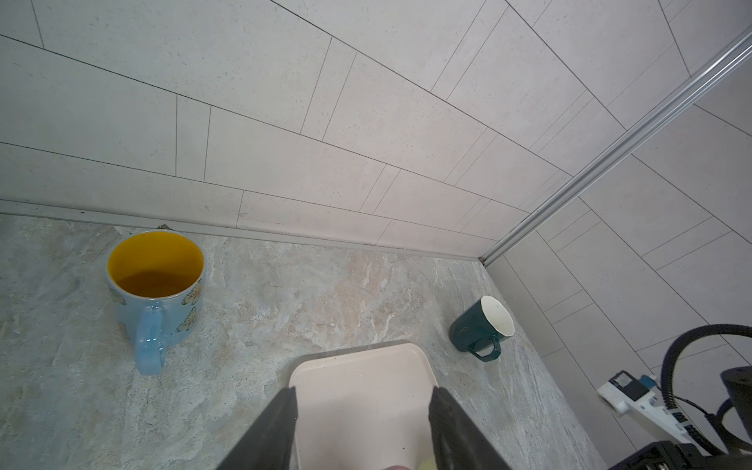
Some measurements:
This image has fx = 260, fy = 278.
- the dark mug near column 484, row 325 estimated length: 0.121 metres.
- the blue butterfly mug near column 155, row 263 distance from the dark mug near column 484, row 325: 0.536 metres.
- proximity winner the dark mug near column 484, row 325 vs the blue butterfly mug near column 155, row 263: The blue butterfly mug.
